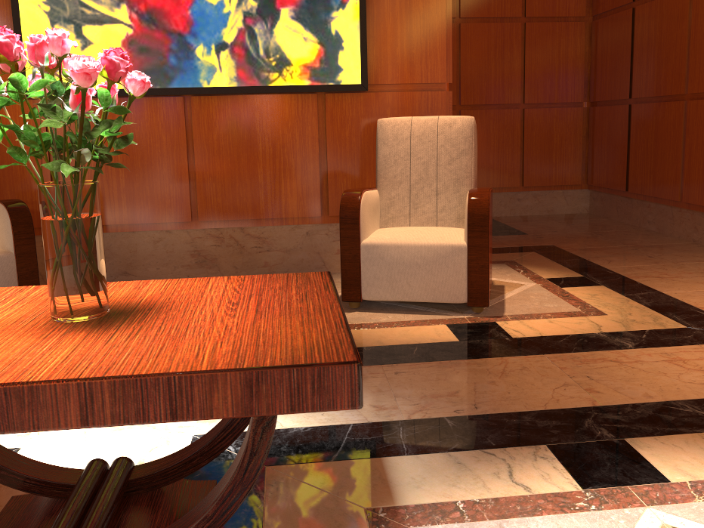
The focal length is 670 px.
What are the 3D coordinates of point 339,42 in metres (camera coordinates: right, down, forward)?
(-0.07, -1.31, 3.90)

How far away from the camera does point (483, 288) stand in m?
3.23

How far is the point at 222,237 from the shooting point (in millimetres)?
4166

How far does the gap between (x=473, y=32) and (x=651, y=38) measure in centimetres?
159

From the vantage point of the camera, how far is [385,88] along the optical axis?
407cm

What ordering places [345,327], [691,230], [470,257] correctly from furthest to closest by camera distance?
[691,230] → [470,257] → [345,327]

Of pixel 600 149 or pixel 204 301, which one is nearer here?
pixel 204 301

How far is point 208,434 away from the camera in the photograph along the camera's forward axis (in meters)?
1.70

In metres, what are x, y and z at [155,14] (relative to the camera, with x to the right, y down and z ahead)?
(-1.12, -1.43, 3.77)

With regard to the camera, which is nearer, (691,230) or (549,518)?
(549,518)

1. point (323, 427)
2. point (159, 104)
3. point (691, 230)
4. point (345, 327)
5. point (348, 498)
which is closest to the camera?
point (345, 327)

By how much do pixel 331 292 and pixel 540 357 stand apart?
136cm

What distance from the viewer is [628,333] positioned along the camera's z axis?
2.92 m

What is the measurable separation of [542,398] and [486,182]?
4422 millimetres

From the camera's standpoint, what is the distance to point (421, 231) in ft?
11.1

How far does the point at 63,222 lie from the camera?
1.36 meters

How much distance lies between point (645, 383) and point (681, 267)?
210 centimetres

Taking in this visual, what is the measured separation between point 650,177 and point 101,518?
5104mm

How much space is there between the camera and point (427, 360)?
2664mm

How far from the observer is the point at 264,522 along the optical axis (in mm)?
1621

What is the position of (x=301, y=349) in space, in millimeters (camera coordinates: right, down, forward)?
(-89, 151, 1196)

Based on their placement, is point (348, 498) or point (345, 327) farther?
point (348, 498)

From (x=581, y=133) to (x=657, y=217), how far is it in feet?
4.51
